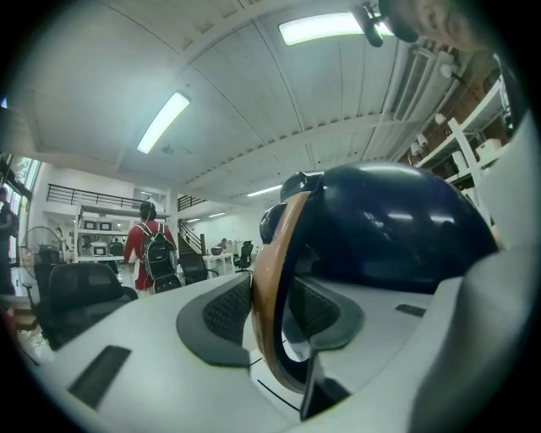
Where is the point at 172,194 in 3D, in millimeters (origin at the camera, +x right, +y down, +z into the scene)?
(-2498, -448, 2809)

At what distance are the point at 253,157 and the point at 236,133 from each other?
0.641 m

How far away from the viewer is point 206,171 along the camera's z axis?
2.852m

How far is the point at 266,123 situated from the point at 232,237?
13.547ft

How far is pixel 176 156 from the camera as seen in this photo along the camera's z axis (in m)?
2.037

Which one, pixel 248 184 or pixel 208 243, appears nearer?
pixel 248 184

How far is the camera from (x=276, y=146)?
2.238 metres

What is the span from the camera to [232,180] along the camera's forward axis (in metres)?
3.563

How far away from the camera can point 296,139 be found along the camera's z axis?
209.3 cm

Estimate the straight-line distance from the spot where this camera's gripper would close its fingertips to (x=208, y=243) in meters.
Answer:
5.563

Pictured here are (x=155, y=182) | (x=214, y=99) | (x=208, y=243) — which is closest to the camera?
(x=214, y=99)

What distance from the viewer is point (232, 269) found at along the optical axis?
3423 millimetres

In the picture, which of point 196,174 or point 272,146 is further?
point 196,174

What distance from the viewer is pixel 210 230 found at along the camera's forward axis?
4.937 meters

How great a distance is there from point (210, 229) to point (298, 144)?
14.873 ft

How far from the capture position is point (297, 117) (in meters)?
1.707

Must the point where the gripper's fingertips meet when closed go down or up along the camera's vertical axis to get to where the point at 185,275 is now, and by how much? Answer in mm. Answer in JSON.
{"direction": "down", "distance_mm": 988}

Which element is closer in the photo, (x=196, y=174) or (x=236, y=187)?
(x=196, y=174)

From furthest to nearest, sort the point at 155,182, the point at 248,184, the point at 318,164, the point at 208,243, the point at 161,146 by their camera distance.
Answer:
the point at 208,243
the point at 248,184
the point at 318,164
the point at 155,182
the point at 161,146

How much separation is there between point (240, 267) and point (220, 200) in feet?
8.023

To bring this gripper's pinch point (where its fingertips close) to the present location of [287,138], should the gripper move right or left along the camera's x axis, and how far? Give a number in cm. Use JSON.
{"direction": "right", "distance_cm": 33.8}

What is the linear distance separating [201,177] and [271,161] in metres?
1.816

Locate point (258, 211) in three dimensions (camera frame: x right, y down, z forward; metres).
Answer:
(-0.418, -0.052, 4.898)

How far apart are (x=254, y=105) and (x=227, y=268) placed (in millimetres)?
4157

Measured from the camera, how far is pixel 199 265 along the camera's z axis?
2132 mm

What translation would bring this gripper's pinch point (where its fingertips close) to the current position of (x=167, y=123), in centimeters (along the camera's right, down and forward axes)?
(-113.1, -104.6, 90.3)

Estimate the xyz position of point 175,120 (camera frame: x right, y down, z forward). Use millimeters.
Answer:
(-1311, -1289, 1310)
